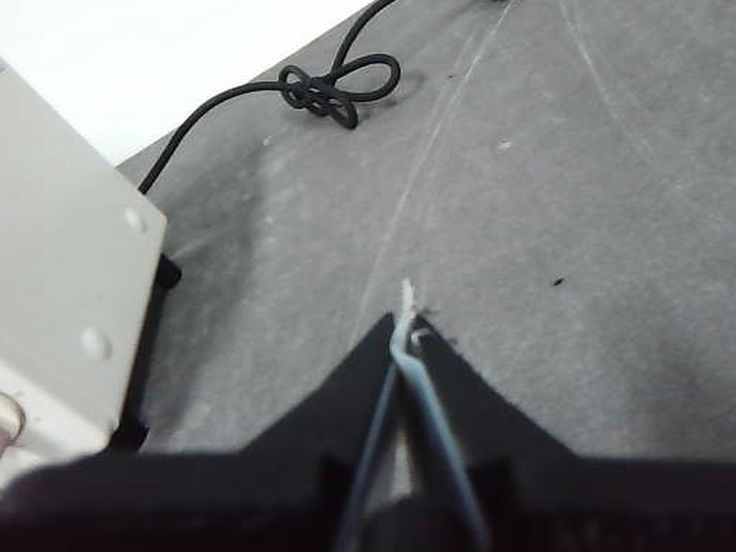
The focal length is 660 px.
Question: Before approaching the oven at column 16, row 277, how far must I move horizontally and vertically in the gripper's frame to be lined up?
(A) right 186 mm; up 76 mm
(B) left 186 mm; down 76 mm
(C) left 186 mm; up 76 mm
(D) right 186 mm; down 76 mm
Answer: (B) left 186 mm; down 76 mm

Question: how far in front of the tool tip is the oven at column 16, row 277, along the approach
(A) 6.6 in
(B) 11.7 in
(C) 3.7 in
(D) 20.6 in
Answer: (A) 6.6 in

